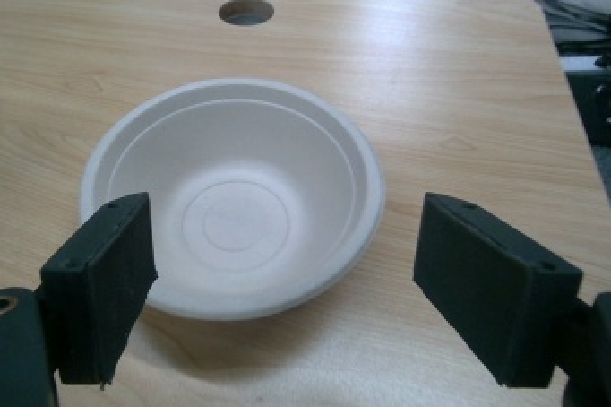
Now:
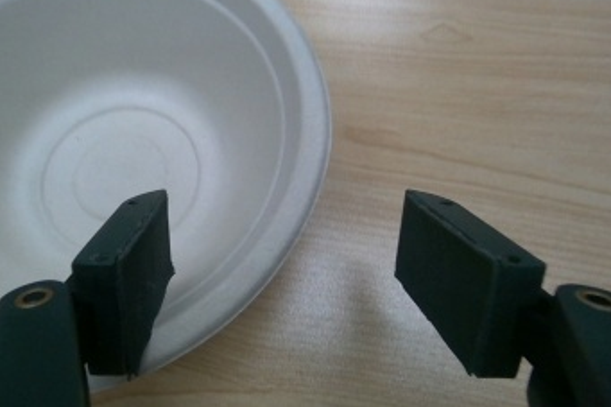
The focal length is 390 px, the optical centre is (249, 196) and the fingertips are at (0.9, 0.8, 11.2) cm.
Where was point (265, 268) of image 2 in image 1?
[334, 273]
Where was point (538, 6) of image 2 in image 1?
[522, 130]
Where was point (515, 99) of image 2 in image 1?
[507, 191]
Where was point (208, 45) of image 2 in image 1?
[300, 142]
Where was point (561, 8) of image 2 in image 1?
[539, 132]
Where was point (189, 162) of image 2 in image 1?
[281, 217]
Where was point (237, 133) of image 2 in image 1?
[316, 199]
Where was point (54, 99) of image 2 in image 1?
[193, 171]
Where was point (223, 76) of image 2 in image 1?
[308, 161]
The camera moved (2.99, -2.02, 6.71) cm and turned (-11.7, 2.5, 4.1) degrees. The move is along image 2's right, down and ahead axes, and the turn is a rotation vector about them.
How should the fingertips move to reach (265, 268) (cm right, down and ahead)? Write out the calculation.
In image 1: (334, 273)
Lens distortion: small
Corrected for the turn = (334, 273) rotated by (11.7, -2.5, -4.1) degrees = (317, 187)
Disparity in y = 187 - 268 = -81 px
Pixels from centre = 187 - 196 = -9 px
Depth = (focal length × move down - pixels from centre × move ahead) / disparity = (390 × (-2.02) - (-9) × 6.71) / (-81) = (-787.8 - (-60.39)) / (-81) = -727.41 / (-81) = 9.0 cm
Right of the camera = (x - centre x) × depth / focal length = (265 - 249) × 9.0 / 390 = 0.4 cm
Down from the camera = (y - centre y) × depth / focal length = (268 - 196) × 9.0 / 390 = 1.7 cm
From the fingertips = (right, down, depth) - fingertips = (0.4, 1.7, 9.0) - (0.9, 0.8, 11.2) = (-0.5, 0.9, -2.2) cm
If I closed now, would that point be between the fingertips? yes
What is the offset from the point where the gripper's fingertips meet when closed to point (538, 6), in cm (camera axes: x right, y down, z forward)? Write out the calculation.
In image 1: (522, 130)
Lens distortion: small
Corrected for the turn = (522, 130) rotated by (11.7, -2.5, -4.1) degrees = (505, 27)
Disparity in x = 505 - 538 = -33 px
Pixels from centre = 505 - 249 = 256 px
Depth = (focal length × move right - pixels from centre × move ahead) / disparity = (390 × 2.99 - 256 × 6.71) / (-33) = (1166.1 - 1717.76) / (-33) = -551.66 / (-33) = 16.7 cm
Right of the camera = (x - centre x) × depth / focal length = (538 - 249) × 16.7 / 390 = 12.4 cm
Down from the camera = (y - centre y) × depth / focal length = (6 - 196) × 16.7 / 390 = -8.1 cm
From the fingertips = (right, down, depth) - fingertips = (12.4, -8.1, 16.7) - (0.9, 0.8, 11.2) = (11.5, -8.9, 5.5) cm
If I closed now, would that point be between the fingertips? no
